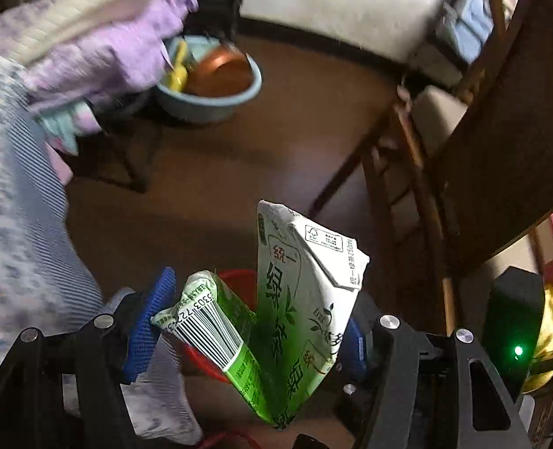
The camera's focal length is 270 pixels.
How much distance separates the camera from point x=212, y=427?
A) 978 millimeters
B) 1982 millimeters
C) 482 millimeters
C
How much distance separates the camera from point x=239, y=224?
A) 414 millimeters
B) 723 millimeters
B
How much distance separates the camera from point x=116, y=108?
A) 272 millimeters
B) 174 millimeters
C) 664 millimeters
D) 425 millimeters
D
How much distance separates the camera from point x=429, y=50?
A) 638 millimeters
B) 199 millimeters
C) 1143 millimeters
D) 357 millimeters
C
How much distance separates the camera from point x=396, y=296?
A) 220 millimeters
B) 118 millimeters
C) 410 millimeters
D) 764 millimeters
C
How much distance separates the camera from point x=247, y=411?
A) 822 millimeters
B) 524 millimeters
B
